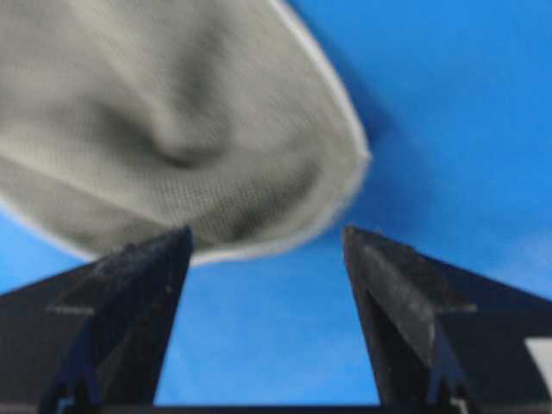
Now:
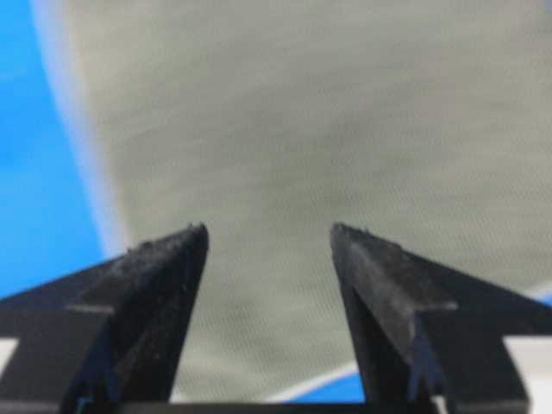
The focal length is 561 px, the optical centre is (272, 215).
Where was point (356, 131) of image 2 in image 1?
[300, 141]
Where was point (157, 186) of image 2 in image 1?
[76, 228]
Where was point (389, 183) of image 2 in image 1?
[346, 201]
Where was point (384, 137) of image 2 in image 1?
[335, 145]
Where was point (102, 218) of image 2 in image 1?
[23, 268]
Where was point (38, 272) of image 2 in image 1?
out of view
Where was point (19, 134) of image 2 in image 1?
out of view
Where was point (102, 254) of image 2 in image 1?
hidden
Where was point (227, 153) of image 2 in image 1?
[150, 181]
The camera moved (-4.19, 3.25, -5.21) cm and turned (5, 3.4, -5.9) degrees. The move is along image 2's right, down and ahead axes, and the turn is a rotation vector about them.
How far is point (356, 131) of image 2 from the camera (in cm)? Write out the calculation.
In image 1: (300, 141)
Lens distortion: small
Without the rotation = (300, 141) rotated by (-5, -3.4, 5.9) degrees = (272, 192)
Shift in x = 272 - 356 = -84 px
Pixels from centre = 272 - 272 = 0 px
Depth = (focal length * move right - pixels from centre * move ahead) / shift = (561 * (-4.19) - 0 * (-5.21)) / (-84) = (-2350.59 - 0) / (-84) = -2350.59 / (-84) = 28.0 cm
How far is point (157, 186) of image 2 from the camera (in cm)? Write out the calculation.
In image 1: (76, 228)
Lens distortion: small
Without the rotation = (76, 228) rotated by (-5, -3.4, 5.9) degrees = (34, 255)
Shift in x = 34 - 157 = -123 px
Pixels from centre = 34 - 272 = -238 px
Depth = (focal length * move right - pixels from centre * move ahead) / shift = (561 * (-4.19) - (-238) * (-5.21)) / (-123) = (-2350.59 - 1239.98) / (-123) = -3590.57 / (-123) = 29.2 cm
